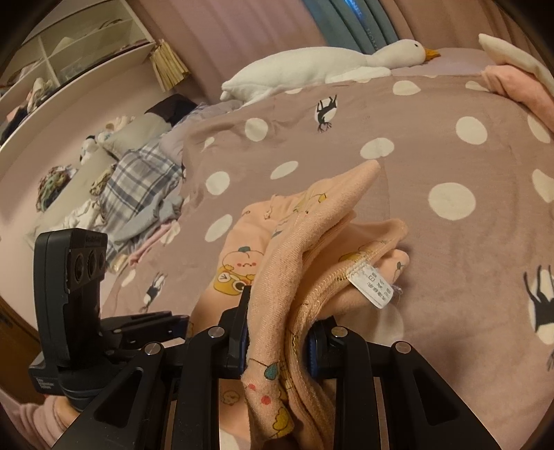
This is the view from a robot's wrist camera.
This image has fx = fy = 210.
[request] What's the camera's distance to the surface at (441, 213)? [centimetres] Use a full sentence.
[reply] Seen from the camera, the surface at (441, 213) lies at a depth of 19.2 cm.
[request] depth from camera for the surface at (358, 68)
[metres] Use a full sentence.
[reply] The surface at (358, 68) is at a depth of 0.487 m.
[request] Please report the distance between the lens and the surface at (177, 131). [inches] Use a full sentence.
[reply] Seen from the camera, the surface at (177, 131) lies at a depth of 34.3 in.
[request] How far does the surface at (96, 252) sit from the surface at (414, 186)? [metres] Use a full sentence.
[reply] Between the surface at (414, 186) and the surface at (96, 252), the distance is 0.355 m.
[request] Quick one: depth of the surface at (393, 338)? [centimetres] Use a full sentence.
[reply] In this image, the depth of the surface at (393, 338) is roughly 14.0 cm.
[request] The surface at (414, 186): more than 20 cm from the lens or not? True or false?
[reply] True.
